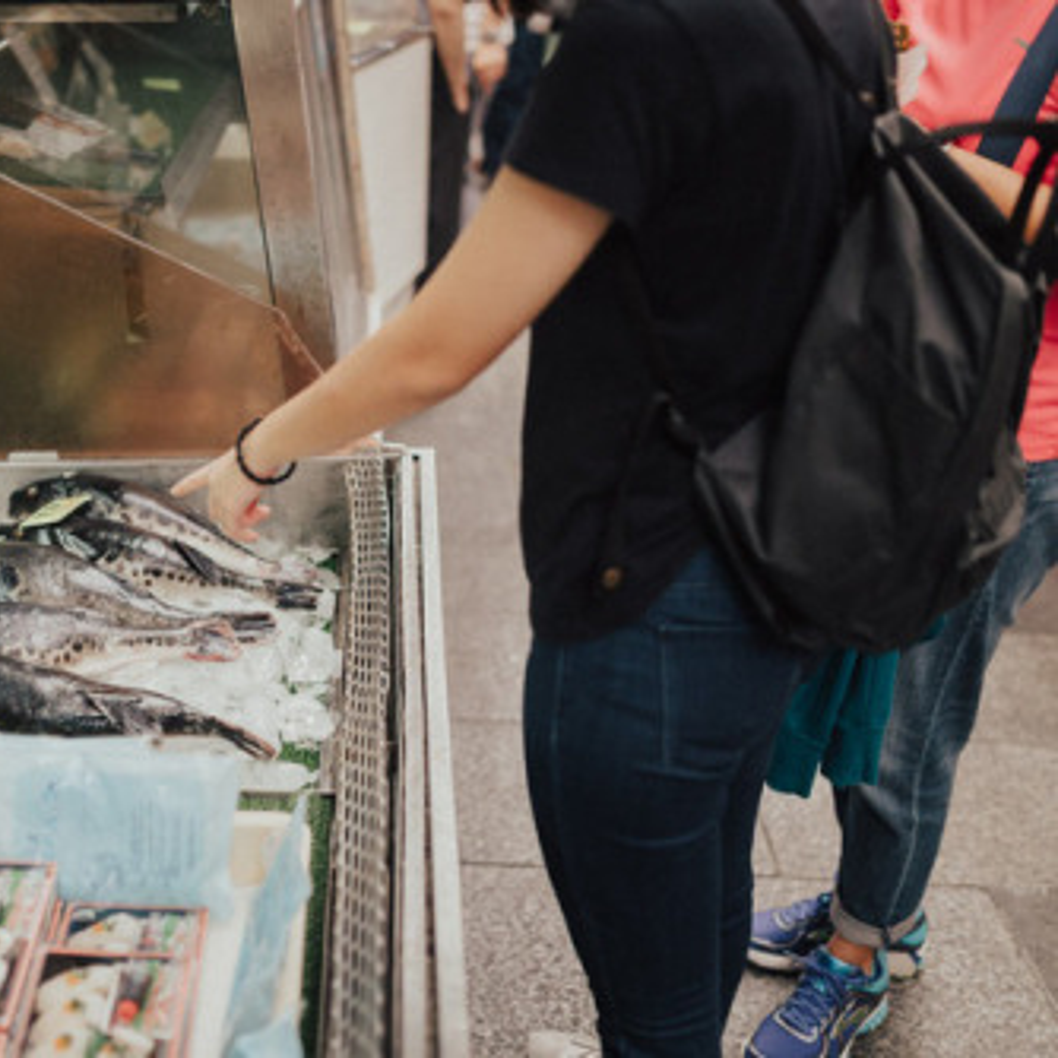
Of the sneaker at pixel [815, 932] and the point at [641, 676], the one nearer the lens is the point at [641, 676].
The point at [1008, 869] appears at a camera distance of 2.75 meters.
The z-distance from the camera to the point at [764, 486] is 1.50 meters.
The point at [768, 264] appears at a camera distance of 1.45 meters.
